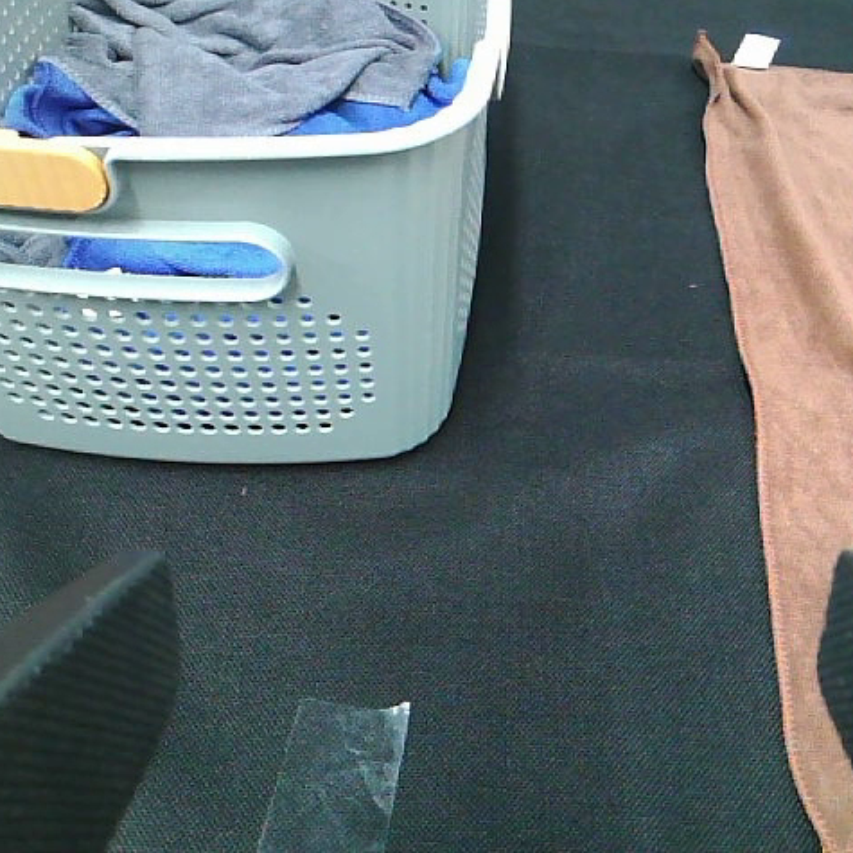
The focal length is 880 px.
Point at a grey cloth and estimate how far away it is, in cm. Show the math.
Pixel: (176, 61)
Endpoints: (54, 63), (435, 63)
Size in pixels = 435 − 54 = 381 px
True size ≈ 21.9 cm
Distance from the camera = focal length × true size ÷ size in pixels = 880 × 21.9 ÷ 381 = 50.6 cm
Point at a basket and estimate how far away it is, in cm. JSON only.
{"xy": [320, 360], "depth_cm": 36.4}
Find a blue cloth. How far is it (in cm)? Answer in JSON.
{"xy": [49, 106], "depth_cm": 49.3}
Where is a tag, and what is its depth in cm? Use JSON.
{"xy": [755, 52], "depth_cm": 70.8}
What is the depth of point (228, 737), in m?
0.348
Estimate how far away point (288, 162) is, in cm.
28.5
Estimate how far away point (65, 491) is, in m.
0.414
